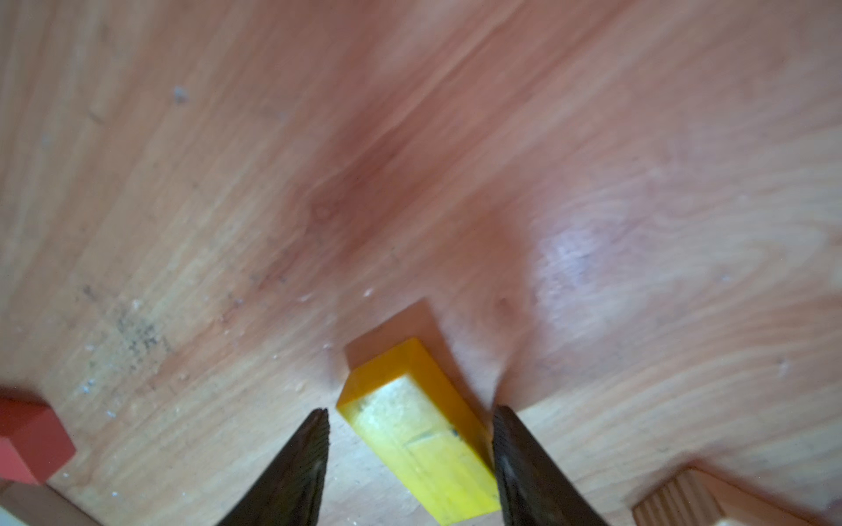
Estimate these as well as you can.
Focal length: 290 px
Prompt: Say how far the tool tip is from the yellow block at (401, 406). Tell me briefly.
Response: Roughly 1.3 cm.

